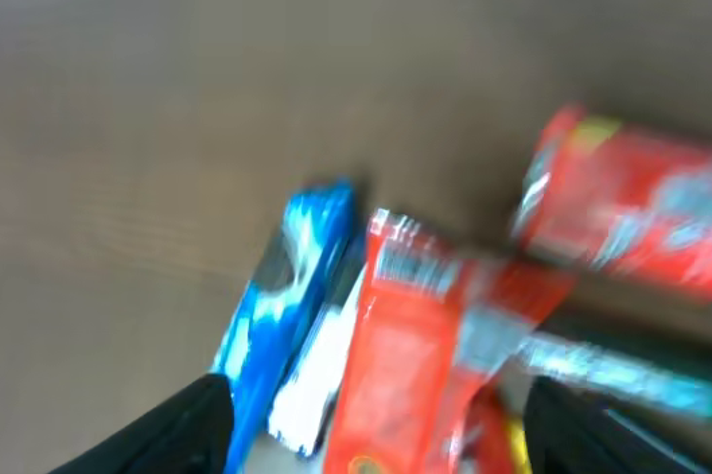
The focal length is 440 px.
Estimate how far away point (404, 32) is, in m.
0.305
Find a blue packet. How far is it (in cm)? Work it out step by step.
Pixel: (283, 296)
Edge pixels: (237, 310), (303, 340)
Apparent size = √((303 − 237)² + (340 − 310)²) = 72 px
Physical size ≈ 4.2 cm
Distance = focal length × physical size ÷ apparent size = 440 × 4.2 ÷ 72 = 25.7 cm
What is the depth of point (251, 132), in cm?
31.3
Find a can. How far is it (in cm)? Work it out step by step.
Pixel: (660, 209)
Edge pixels: (640, 277), (677, 142)
Apparent size = √((677 − 640)² + (277 − 142)²) = 140 px
Physical size ≈ 6.3 cm
Distance = focal length × physical size ÷ apparent size = 440 × 6.3 ÷ 140 = 19.8 cm
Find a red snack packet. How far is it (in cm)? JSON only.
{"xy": [439, 335], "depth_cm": 21.3}
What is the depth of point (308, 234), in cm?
24.4
